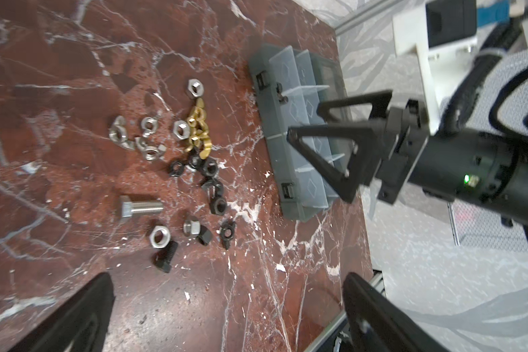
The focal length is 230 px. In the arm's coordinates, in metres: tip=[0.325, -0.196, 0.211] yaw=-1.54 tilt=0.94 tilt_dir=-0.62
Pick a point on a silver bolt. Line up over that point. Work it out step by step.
Silver bolt: pixel (142, 207)
Where the gripper would land: (107, 244)
Error right in the image ≈ 0.028 m
Error up in the image ≈ 0.035 m
Image right, in the arm's axes = (cos(yaw), sin(yaw)) = (cos(-1.54), sin(-1.54)) = (0.031, -1.000)
Image up, in the arm's axes = (-sin(yaw), cos(yaw)) = (1.000, 0.031)
Move = error right × image right + error up × image up = 0.028 × (0.031, -1.000) + 0.035 × (1.000, 0.031) = (0.036, -0.027) m
New position = tip + move = (0.325, -0.196) + (0.036, -0.027) = (0.361, -0.223) m
Length of the move = √(0.036² + (-0.027)²) = 0.045 m
Lined up to begin with (within 0.02 m)? 0.045 ≥ 0.02, so no
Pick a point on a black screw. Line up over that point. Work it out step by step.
Black screw: pixel (162, 262)
Where the gripper would land: (107, 244)
Error right in the image ≈ 0.057 m
Error up in the image ≈ -0.023 m
Image right, in the arm's axes = (cos(yaw), sin(yaw)) = (cos(-1.54), sin(-1.54)) = (0.031, -1.000)
Image up, in the arm's axes = (-sin(yaw), cos(yaw)) = (1.000, 0.031)
Move = error right × image right + error up × image up = 0.057 × (0.031, -1.000) + (-0.023) × (1.000, 0.031) = (-0.021, -0.058) m
New position = tip + move = (0.325, -0.196) + (-0.021, -0.058) = (0.304, -0.254) m
Length of the move = √((-0.021)² + (-0.058)²) = 0.062 m
Lined up to begin with (within 0.02 m)? 0.062 ≥ 0.02, so no
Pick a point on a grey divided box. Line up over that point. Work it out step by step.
Grey divided box: pixel (296, 78)
Where the gripper would land: (107, 244)
Error right in the image ≈ 0.272 m
Error up in the image ≈ 0.256 m
Image right, in the arm's axes = (cos(yaw), sin(yaw)) = (cos(-1.54), sin(-1.54)) = (0.031, -1.000)
Image up, in the arm's axes = (-sin(yaw), cos(yaw)) = (1.000, 0.031)
Move = error right × image right + error up × image up = 0.272 × (0.031, -1.000) + 0.256 × (1.000, 0.031) = (0.264, -0.264) m
New position = tip + move = (0.325, -0.196) + (0.264, -0.264) = (0.589, -0.460) m
Length of the move = √(0.264² + (-0.264)²) = 0.373 m
Lined up to begin with (within 0.02 m)? 0.373 ≥ 0.02, so no
